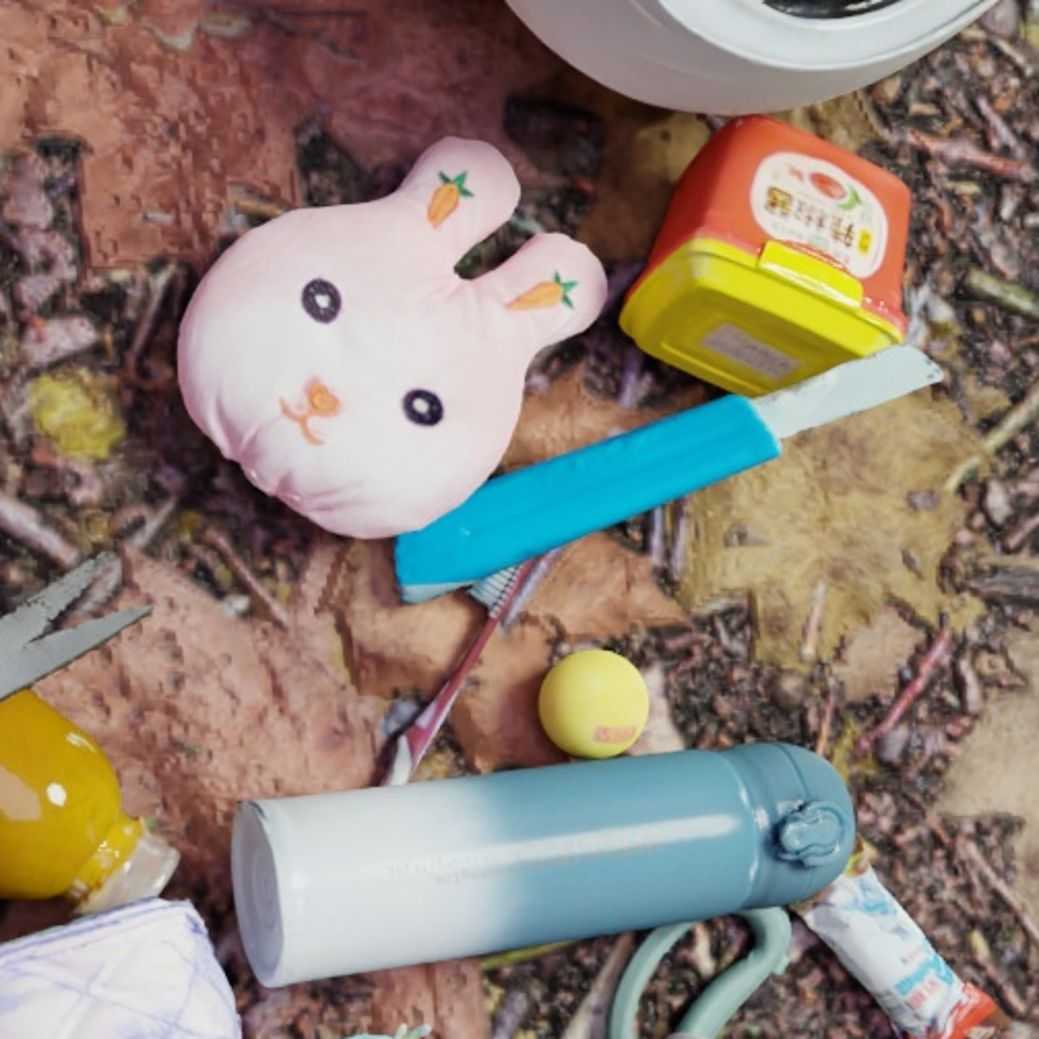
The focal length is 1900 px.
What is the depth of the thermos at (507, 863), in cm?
66.6
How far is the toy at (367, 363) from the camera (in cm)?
67.6
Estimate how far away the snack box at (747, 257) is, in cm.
69.6
